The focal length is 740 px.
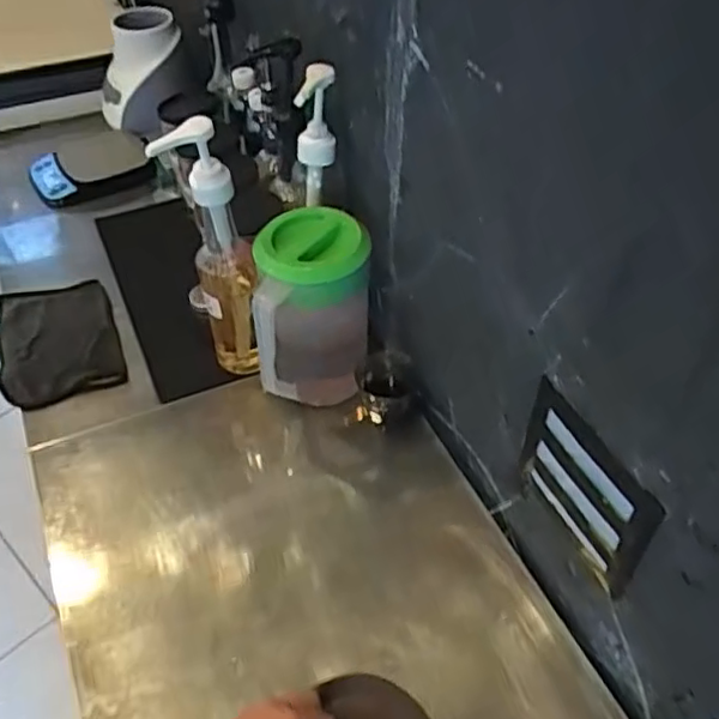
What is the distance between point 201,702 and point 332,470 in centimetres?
30.4

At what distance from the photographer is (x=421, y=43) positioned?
2.134 feet

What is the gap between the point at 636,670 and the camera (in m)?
0.647

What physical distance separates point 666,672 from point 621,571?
0.290ft

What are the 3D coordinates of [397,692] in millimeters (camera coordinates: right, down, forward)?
(35, 311, 693)

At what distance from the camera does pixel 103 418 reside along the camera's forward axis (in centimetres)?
93.2

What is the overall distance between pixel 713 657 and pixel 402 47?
563 mm

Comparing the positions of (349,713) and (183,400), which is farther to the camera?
(183,400)

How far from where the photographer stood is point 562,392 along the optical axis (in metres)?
0.598

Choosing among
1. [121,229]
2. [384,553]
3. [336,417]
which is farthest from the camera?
[121,229]

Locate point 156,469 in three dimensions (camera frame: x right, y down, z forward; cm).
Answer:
(-24.3, 13.1, 88.6)

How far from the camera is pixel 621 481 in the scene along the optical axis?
1.879ft

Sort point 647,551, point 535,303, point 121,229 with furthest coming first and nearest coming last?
point 121,229 → point 535,303 → point 647,551

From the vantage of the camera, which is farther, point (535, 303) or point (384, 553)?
point (384, 553)

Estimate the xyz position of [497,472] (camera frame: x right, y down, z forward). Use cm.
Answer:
(14.7, 12.0, 78.7)

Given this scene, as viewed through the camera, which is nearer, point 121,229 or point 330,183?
point 330,183

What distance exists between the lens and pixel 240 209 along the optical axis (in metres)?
0.976

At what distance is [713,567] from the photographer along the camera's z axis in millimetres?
513

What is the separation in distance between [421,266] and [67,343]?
51.2 cm

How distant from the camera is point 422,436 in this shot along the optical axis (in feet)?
2.924

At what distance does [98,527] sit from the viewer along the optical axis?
84.9 centimetres

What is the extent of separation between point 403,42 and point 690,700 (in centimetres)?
60.5

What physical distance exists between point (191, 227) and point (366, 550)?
0.660 meters
